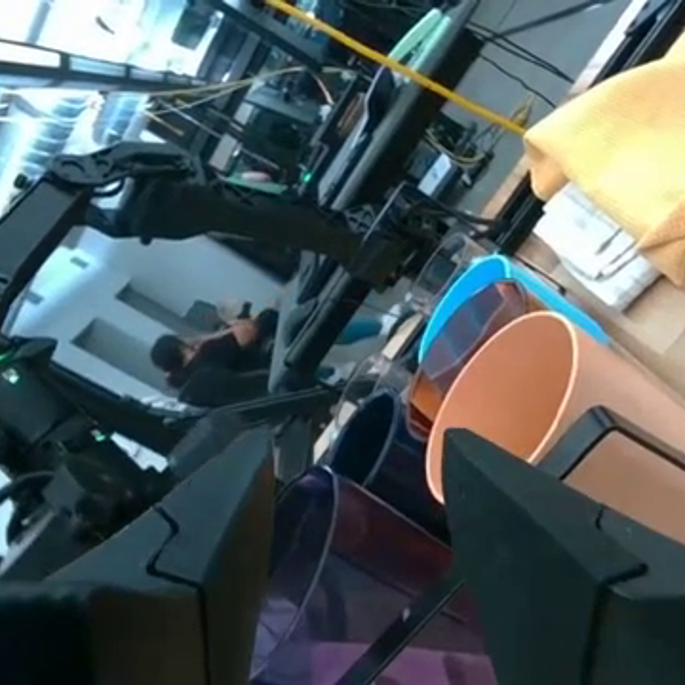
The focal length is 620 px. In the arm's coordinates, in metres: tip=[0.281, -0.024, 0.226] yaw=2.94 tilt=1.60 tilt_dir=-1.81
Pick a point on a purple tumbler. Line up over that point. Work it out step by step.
Purple tumbler: at (358, 562)
Where the gripper would land: right of the image
Gap right in the image ≈ -0.069 m
Gap up in the image ≈ 0.081 m
Image right, in the arm's axes = (cos(yaw), sin(yaw)) = (cos(2.94), sin(2.94)) = (-0.980, 0.200)
Image up, in the arm's axes = (-sin(yaw), cos(yaw)) = (-0.200, -0.980)
Move = gap right * image right + gap up * image up = -0.069 * (-0.980, 0.200) + 0.081 * (-0.200, -0.980) = (0.051, -0.093) m
Target = tip + move = (0.281, -0.024) + (0.051, -0.093) = (0.332, -0.117) m
Distance to move = sqrt(0.051^2 + (-0.093)^2) = 0.106 m
Already lined up (within 0.02 m)? 0.106 >= 0.02, so no
